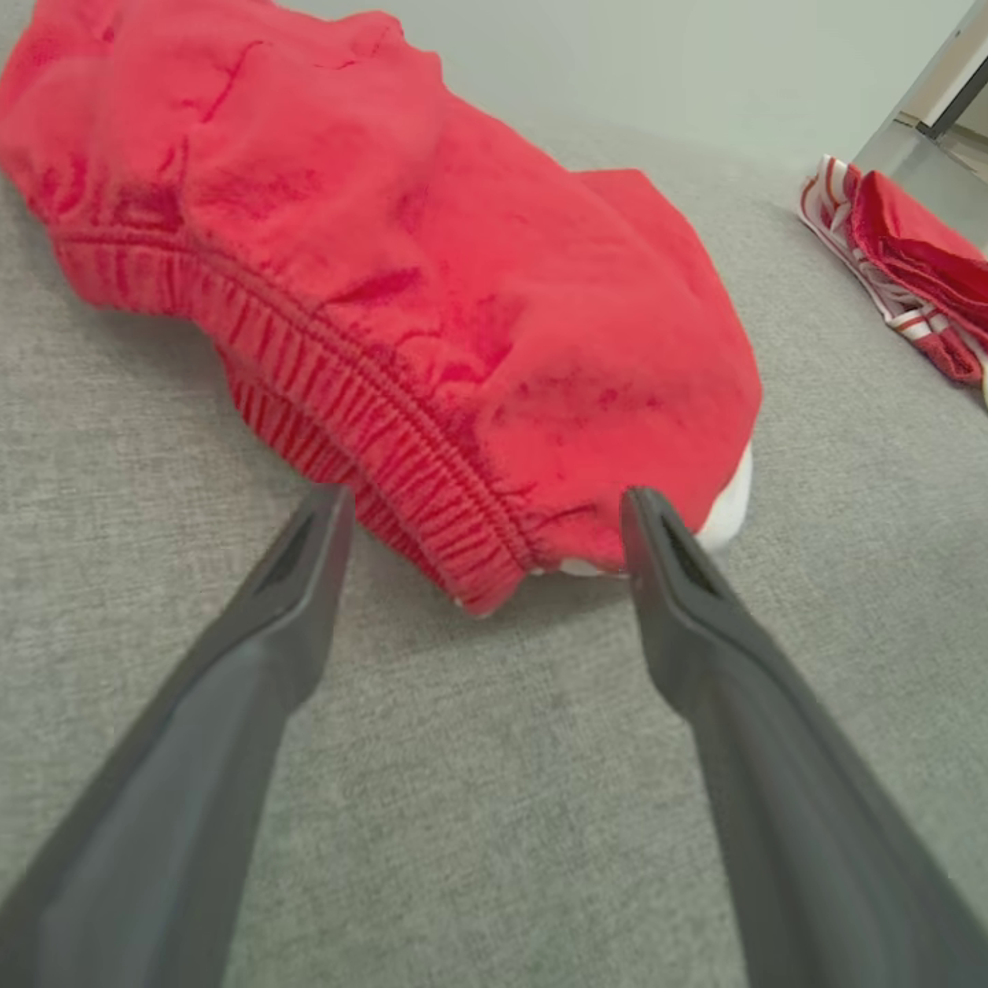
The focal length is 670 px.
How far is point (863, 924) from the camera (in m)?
0.052
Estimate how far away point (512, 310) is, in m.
0.133
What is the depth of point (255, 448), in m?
0.151
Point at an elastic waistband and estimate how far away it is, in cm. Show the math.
Location: (354, 398)
Opposite edges: (109, 230), (527, 571)
Span in the image = √((527 - 109)² + (571 - 230)²) = 539 px
True span ≈ 10.4 cm
Distance = focal length · true span / span in the image = 670 · 10.4 / 539 = 12.9 cm
